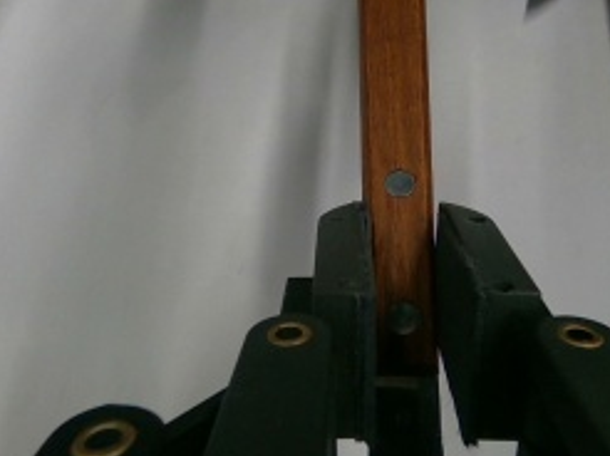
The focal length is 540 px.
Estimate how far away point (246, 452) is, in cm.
5.0
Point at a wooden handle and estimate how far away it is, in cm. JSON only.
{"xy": [395, 125], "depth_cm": 9.7}
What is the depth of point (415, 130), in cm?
9.7
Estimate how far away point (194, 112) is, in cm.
18.6
